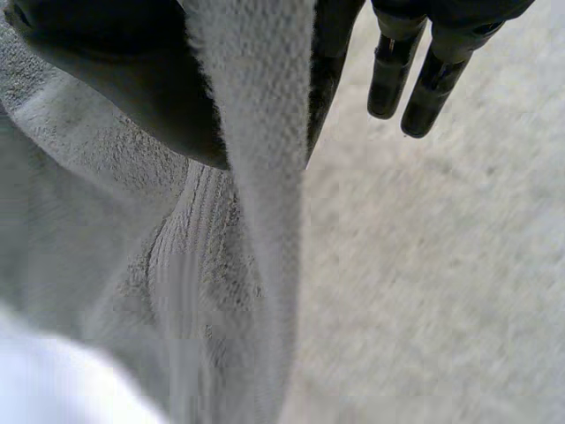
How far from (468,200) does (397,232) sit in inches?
4.67

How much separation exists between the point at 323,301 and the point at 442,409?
8.88 inches

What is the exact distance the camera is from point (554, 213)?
50.6 centimetres

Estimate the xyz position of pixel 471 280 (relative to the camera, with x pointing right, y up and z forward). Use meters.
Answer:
(0.289, -0.107, 0.518)

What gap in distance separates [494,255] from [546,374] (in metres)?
0.17

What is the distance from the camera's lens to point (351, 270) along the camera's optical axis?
1.854 feet

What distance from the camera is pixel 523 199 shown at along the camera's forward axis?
52.0 cm

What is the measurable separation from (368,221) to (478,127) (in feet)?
0.76

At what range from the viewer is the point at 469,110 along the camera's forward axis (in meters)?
0.56

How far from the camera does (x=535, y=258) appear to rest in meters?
0.50

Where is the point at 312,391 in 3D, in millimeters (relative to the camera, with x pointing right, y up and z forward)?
(52, -289, 547)

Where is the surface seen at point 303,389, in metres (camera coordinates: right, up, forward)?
(0.038, -0.287, 0.551)

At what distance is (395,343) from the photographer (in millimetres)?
529

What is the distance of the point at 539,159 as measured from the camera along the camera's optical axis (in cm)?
52.5

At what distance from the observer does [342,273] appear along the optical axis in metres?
0.57

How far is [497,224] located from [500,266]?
0.06 metres

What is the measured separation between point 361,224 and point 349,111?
20.3 centimetres

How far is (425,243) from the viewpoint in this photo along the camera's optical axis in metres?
0.55
